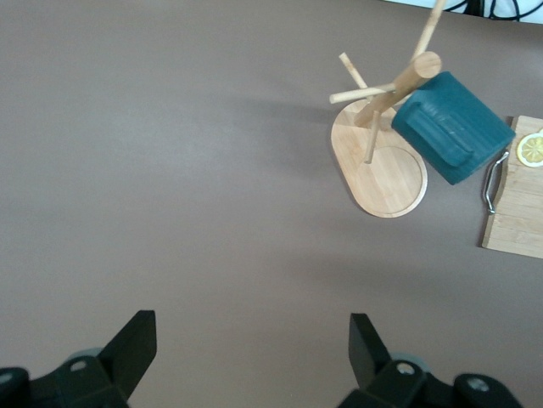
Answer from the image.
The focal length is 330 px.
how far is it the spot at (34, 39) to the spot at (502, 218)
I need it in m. ~0.913 m
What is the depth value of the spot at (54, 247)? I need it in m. I'd estimate 0.630 m.
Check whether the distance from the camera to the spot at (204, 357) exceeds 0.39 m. yes
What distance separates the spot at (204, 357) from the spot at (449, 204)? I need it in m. I'd say 0.546 m.
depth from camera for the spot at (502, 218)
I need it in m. Close to 0.583 m.
